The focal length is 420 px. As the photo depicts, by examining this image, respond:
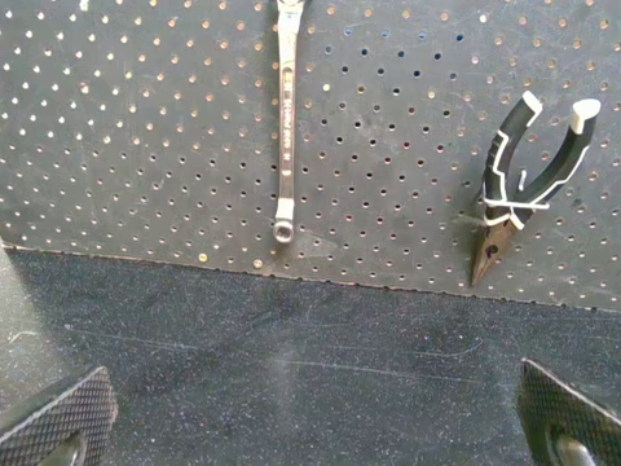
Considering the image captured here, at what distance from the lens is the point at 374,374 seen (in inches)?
11.70

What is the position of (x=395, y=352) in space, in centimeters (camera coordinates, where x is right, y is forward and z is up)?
(6.4, 31.7, -9.1)

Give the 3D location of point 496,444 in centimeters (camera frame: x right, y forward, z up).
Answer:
(11.3, 25.4, -12.9)

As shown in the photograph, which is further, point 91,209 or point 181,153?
point 91,209

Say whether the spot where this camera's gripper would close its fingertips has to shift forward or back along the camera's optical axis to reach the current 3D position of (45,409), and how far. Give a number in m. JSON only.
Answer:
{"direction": "back", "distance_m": 0.020}

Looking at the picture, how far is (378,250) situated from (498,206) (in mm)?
106

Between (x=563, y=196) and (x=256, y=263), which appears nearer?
(x=563, y=196)

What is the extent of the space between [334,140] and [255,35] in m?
0.096

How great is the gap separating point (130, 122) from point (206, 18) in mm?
106

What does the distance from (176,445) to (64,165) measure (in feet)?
0.865

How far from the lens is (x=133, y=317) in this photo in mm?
335

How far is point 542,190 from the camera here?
29.4 cm

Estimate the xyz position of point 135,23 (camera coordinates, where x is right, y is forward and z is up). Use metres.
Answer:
(-0.131, 0.310, 0.156)

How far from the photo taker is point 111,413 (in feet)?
0.326

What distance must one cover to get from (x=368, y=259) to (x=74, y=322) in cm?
24.7

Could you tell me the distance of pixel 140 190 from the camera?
0.370m

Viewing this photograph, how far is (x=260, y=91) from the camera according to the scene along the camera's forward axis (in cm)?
32.0

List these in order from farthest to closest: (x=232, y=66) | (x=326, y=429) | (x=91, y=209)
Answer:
(x=91, y=209) → (x=232, y=66) → (x=326, y=429)

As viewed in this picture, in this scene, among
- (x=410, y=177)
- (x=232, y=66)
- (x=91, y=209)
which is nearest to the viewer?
(x=232, y=66)

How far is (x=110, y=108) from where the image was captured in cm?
34.0

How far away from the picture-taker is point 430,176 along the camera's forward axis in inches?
13.18

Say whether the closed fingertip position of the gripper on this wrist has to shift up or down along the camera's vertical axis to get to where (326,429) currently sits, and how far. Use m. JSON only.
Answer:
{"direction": "down", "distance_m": 0.085}

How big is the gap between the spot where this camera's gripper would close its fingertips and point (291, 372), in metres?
0.210

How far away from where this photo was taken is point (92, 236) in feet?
1.305

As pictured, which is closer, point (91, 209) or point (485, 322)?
point (485, 322)

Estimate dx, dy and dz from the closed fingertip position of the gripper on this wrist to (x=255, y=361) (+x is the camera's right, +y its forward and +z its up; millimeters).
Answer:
(-39, 206, -57)

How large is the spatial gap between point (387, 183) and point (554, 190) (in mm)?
119
